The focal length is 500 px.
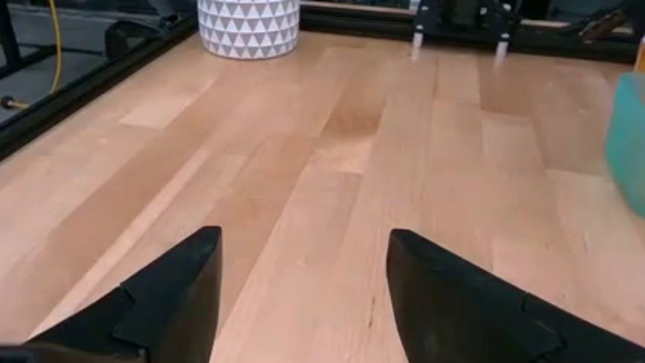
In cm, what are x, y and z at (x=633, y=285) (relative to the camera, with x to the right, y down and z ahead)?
(18.4, 6.2, 32.2)

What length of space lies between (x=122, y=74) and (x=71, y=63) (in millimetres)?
2439

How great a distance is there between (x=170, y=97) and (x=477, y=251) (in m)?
0.342

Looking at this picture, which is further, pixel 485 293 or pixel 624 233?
pixel 624 233

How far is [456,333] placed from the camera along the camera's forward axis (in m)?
0.079

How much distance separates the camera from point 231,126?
0.465 metres

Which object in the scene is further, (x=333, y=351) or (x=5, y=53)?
(x=5, y=53)

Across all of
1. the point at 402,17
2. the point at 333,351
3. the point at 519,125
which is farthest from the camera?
the point at 402,17

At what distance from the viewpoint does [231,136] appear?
1.477 ft

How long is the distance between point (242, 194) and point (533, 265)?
0.201 m

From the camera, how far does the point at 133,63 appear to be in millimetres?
569

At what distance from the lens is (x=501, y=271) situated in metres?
0.324

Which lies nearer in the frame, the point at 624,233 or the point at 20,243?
the point at 20,243

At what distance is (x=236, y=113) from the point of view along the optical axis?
49.2 cm

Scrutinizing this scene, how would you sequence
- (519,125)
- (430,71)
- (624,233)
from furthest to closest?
(430,71), (519,125), (624,233)

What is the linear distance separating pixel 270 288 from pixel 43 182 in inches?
8.25

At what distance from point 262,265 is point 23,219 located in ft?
0.572

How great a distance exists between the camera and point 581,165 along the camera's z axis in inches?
17.44

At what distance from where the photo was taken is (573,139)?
19.09 inches

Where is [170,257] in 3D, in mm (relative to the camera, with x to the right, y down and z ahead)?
(-27, 13, 85)

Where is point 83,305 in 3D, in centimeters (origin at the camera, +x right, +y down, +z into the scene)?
(-13.5, 7.0, 27.0)

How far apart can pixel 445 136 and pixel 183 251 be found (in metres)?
0.414

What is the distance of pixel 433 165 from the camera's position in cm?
42.7
